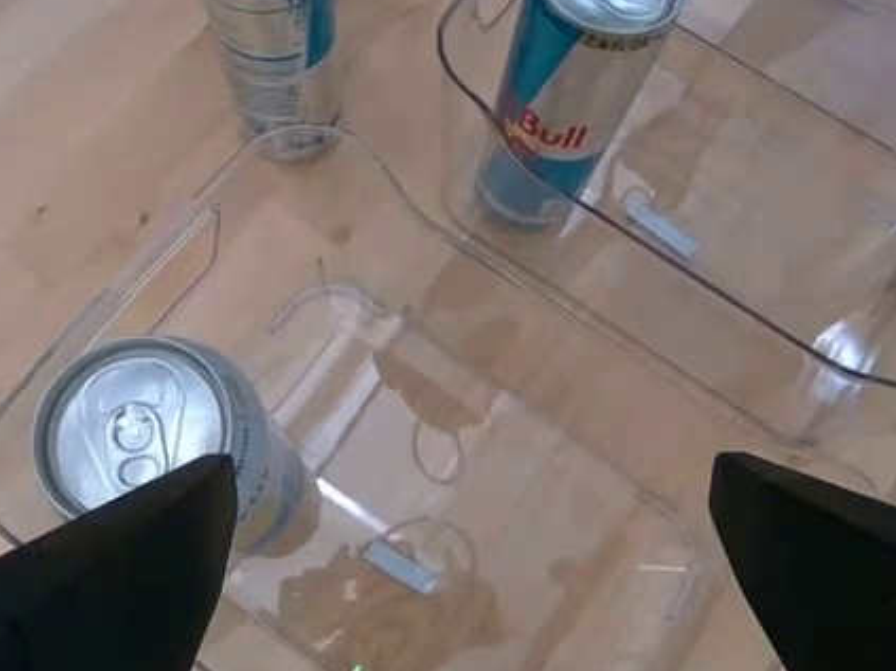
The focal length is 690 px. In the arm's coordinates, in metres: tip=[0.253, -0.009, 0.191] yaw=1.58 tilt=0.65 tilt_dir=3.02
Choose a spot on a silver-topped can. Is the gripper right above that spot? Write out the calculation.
Silver-topped can: pixel (136, 437)
Where the gripper would land: (391, 549)
Gap right in the image ≈ -0.080 m
Gap up in the image ≈ 0.025 m
Image right, in the arm's axes = (cos(yaw), sin(yaw)) = (cos(1.58), sin(1.58)) = (-0.009, 1.000)
Image up, in the arm's axes = (-sin(yaw), cos(yaw)) = (-1.000, -0.009)
Move = gap right × image right + gap up × image up = -0.080 × (-0.009, 1.000) + 0.025 × (-1.000, -0.009) = (-0.024, -0.080) m
New position = tip + move = (0.253, -0.009) + (-0.024, -0.080) = (0.229, -0.089) m
Length of the move = √((-0.024)² + (-0.080)²) = 0.084 m
Lined up (within 0.02 m)? 0.084 ≥ 0.02, so no
